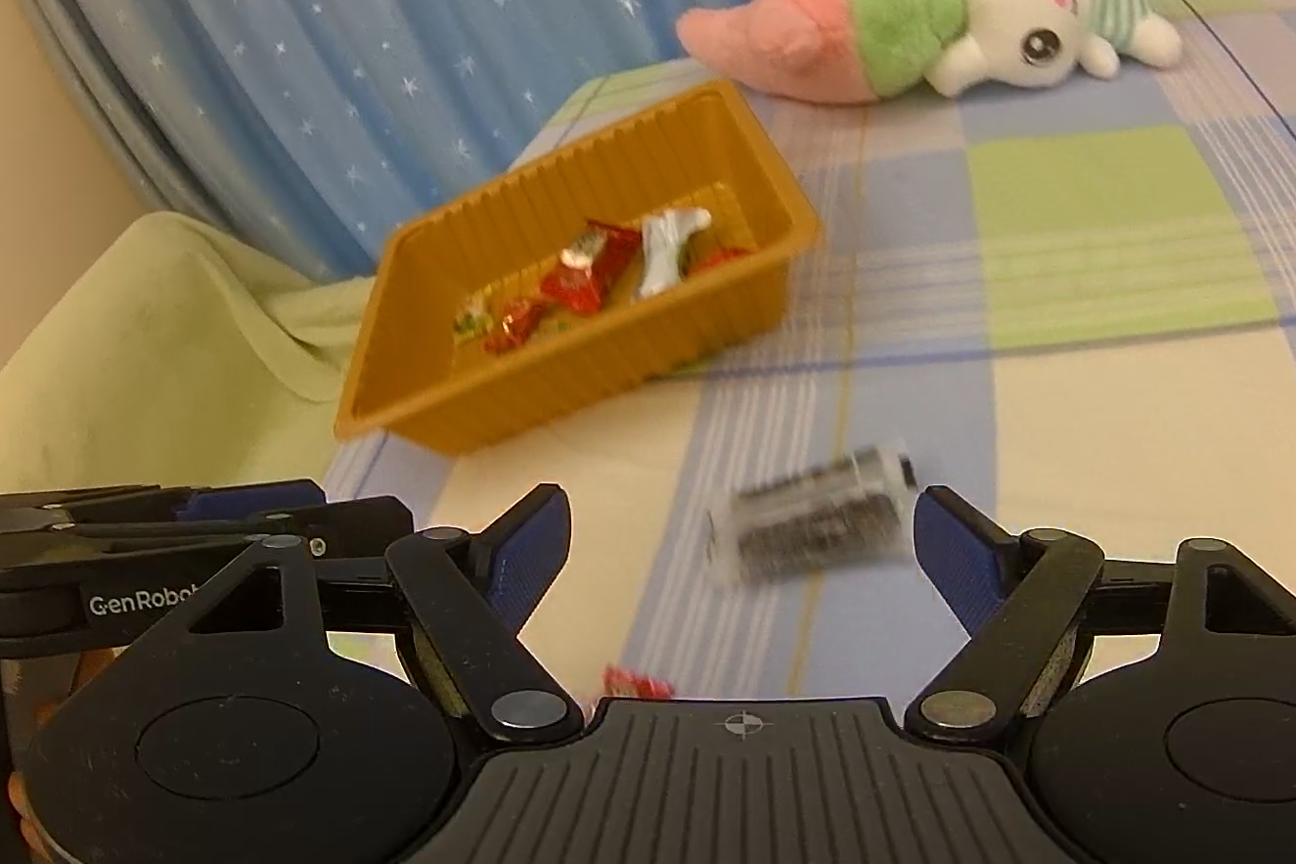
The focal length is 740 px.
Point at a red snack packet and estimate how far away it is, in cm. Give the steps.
Pixel: (589, 266)
Edges: (564, 306), (616, 225)
Size in pixels = √((616 - 564)² + (306 - 225)²) = 96 px
Actual size ≈ 6.0 cm
Depth = focal length × actual size / size in pixels = 740 × 6.0 / 96 = 46.2 cm
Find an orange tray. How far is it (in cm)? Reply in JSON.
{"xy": [692, 151], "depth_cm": 49.5}
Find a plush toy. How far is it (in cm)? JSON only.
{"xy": [861, 14], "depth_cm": 45.0}
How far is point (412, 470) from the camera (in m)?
0.411
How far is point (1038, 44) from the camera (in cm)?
44.1
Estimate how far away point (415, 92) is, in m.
0.870
